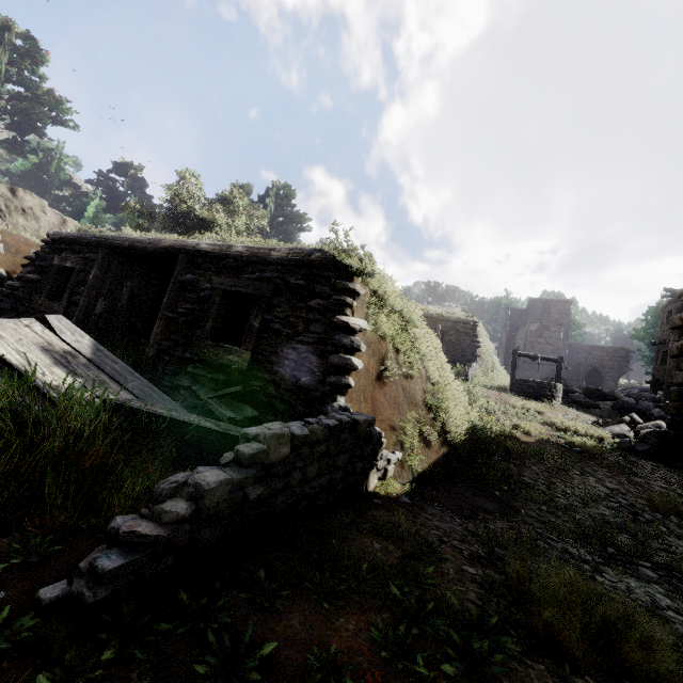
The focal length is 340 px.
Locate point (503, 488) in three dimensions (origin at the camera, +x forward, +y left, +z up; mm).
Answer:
(5602, -2652, -2407)

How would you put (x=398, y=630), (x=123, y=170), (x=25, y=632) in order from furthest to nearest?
(x=123, y=170)
(x=398, y=630)
(x=25, y=632)

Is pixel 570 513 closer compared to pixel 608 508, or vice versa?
pixel 570 513

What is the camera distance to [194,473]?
7.25 ft

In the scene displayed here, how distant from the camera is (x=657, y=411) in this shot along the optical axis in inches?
547

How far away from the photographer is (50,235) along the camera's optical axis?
27.4 feet

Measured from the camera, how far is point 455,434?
6105 mm

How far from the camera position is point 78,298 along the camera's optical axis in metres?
7.41

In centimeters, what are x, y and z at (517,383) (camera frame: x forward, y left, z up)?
(1470, -755, -181)

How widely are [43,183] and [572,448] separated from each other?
150ft

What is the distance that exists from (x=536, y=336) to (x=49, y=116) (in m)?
44.9

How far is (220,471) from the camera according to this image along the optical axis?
2238 millimetres

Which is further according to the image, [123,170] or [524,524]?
[123,170]

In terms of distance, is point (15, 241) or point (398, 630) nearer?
point (398, 630)

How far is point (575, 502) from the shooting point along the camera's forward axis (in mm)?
5828

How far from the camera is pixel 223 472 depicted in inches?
89.0

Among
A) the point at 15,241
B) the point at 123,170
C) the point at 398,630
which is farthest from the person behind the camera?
the point at 123,170

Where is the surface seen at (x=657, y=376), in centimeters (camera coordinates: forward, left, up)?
(2386, -2211, -242)

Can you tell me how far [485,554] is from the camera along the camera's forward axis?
330cm

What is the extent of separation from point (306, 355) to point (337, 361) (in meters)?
0.59

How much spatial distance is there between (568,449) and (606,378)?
34.8m

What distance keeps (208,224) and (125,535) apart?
17.0 meters

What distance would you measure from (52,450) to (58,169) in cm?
4242
